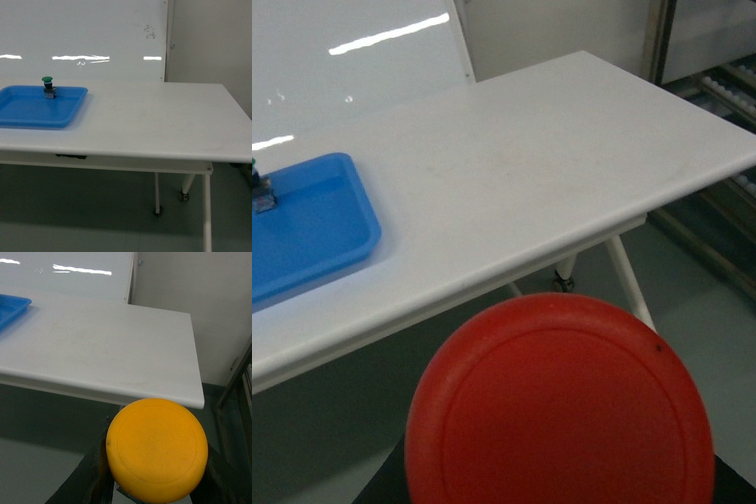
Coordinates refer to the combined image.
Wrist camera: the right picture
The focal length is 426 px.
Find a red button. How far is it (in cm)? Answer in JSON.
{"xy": [559, 407], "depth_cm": 7.3}
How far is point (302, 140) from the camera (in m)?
0.770
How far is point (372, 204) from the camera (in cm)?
60.1
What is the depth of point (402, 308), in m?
0.470
